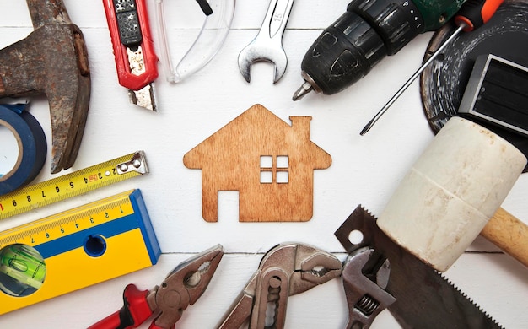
sensor-to-wooden house cutout seen at (261,167) distance (millimetres)	388
straight-line distance the wrench jaw seen at (262,56) to the wooden house cutout seen at (261,167) (millimetres)	71
the wrench jaw seen at (262,56) depth (from camera) (millimetres)	381
the spot at (519,10) camera range (millimetres)	380
distance between the screwdriver shaft seen at (411,80) and the spot at (519,10) (millimetres)	84
